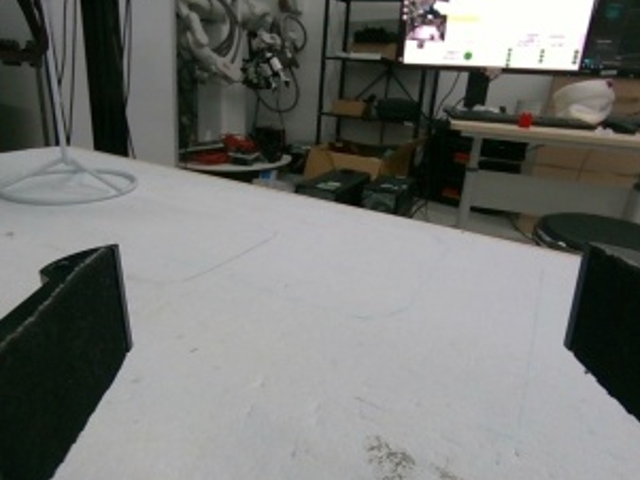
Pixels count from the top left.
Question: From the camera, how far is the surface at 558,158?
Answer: 7.3 feet

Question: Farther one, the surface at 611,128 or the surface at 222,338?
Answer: The surface at 611,128

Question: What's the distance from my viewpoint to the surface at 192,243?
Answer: 1.2 feet

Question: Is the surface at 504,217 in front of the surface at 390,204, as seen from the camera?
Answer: No

